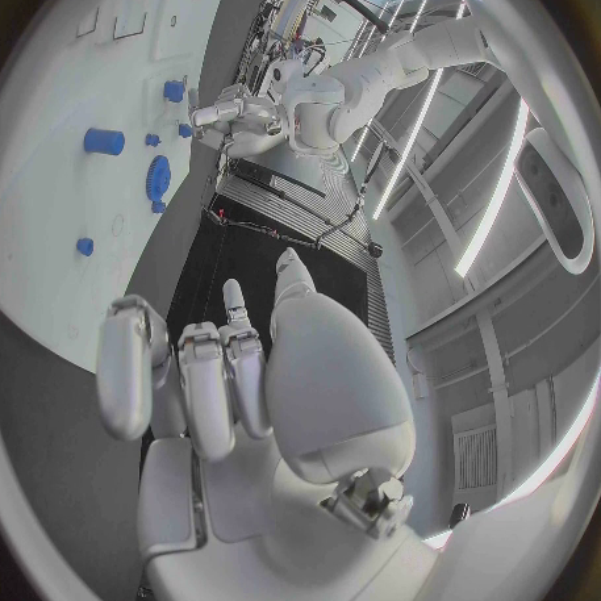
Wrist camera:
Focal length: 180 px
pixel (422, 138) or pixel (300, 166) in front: pixel (300, 166)
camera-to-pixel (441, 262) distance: 2.22 m
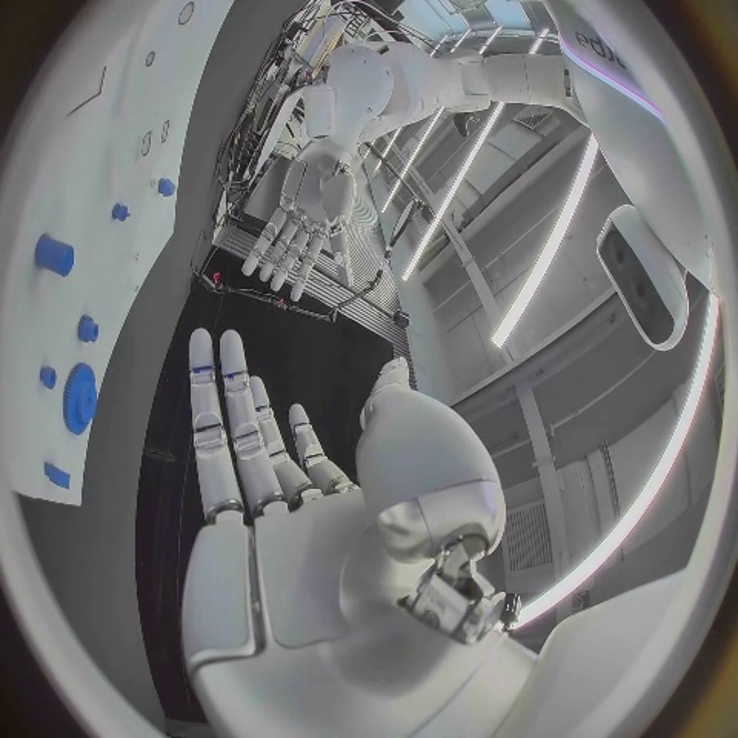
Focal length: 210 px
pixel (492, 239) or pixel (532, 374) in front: pixel (532, 374)
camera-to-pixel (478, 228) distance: 2.61 m
